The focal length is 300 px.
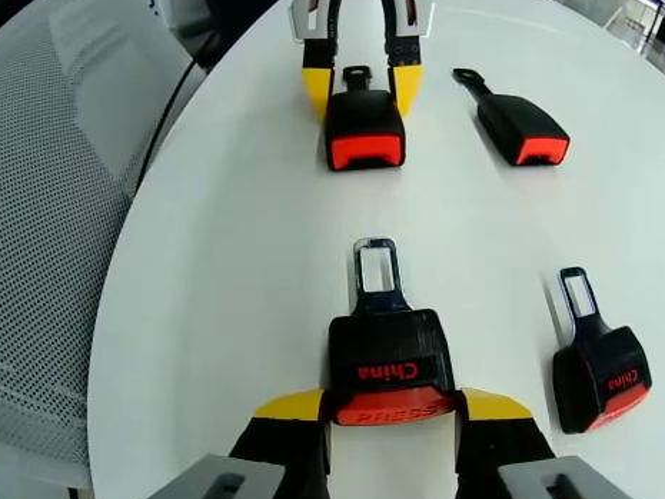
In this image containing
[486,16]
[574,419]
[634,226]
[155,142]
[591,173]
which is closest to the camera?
[574,419]

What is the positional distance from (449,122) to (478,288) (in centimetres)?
14.9

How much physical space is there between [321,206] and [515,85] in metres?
0.271

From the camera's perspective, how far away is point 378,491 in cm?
10.0

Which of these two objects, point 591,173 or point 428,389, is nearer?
point 428,389

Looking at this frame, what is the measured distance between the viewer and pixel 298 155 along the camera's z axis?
0.214 meters

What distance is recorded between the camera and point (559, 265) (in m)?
0.145

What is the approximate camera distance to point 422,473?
0.101 metres

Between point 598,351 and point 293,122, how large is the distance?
0.262 m

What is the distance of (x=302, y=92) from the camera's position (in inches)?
10.53

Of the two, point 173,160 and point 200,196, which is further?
point 173,160

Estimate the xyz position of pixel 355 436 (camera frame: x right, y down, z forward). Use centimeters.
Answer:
(0.7, 8.2, 11.5)

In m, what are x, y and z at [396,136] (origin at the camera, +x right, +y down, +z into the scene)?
(0.038, -0.070, 0.176)

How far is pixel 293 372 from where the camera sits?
134 millimetres

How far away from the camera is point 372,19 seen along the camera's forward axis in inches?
15.97

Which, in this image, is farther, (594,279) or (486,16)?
(486,16)

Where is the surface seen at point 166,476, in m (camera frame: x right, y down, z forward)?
(-0.094, 0.114, 0.107)

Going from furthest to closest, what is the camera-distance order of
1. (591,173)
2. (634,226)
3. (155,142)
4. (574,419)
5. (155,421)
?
(155,142) → (591,173) → (634,226) → (155,421) → (574,419)

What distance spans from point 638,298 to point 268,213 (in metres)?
0.256

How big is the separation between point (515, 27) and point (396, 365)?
64.4 cm

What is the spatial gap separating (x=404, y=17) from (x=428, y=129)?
0.093 metres

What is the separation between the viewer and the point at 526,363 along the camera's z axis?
4.70 inches

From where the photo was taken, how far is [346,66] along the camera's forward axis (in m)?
0.292
